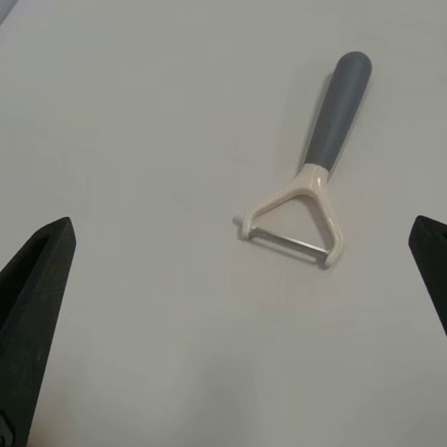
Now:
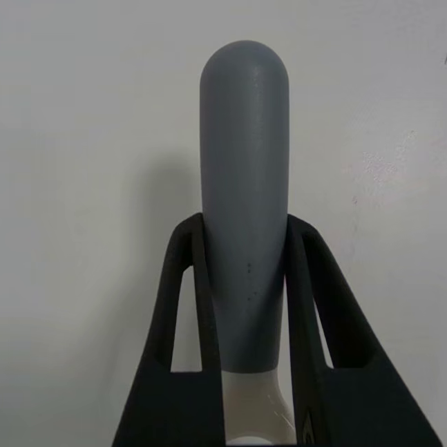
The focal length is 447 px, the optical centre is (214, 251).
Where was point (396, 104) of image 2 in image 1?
[437, 111]
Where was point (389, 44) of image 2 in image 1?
[444, 78]
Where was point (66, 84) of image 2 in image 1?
[257, 66]
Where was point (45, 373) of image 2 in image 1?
[199, 202]
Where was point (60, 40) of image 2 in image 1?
[261, 44]
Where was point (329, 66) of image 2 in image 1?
[403, 84]
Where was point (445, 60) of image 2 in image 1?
out of view
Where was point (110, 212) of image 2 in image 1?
[258, 132]
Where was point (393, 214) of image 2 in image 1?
[416, 170]
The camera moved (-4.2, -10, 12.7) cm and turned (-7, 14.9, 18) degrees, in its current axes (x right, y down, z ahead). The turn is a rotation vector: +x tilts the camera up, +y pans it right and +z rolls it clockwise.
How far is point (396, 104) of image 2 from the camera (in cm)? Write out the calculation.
In image 1: (437, 111)
Lens distortion: small
With the camera's turn undone = (437, 111) rotated by (7, -14.9, -18) degrees = (256, 18)
Shift in x = 256 − 396 = -140 px
Pixels from centre = 256 − 214 = 42 px
Depth = (focal length × move right − pixels from centre × move ahead) ÷ shift = (447 × (-4.2) − 42 × 12.7) ÷ (-140) = (-1877.4 − 533.4) ÷ (-140) = -2410.8 ÷ (-140) = 17.2 cm
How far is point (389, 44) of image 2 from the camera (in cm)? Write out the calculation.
In image 1: (444, 78)
Lens distortion: small
With the camera's turn undone = (444, 78) rotated by (7, -14.9, -18) degrees = (253, -16)
Shift in x = 253 − 389 = -136 px
Pixels from centre = 253 − 214 = 39 px
Depth = (focal length × move right − pixels from centre × move ahead) ÷ shift = (447 × (-4.2) − 39 × 12.7) ÷ (-136) = (-1877.4 − 495.3) ÷ (-136) = -2372.7 ÷ (-136) = 17.4 cm
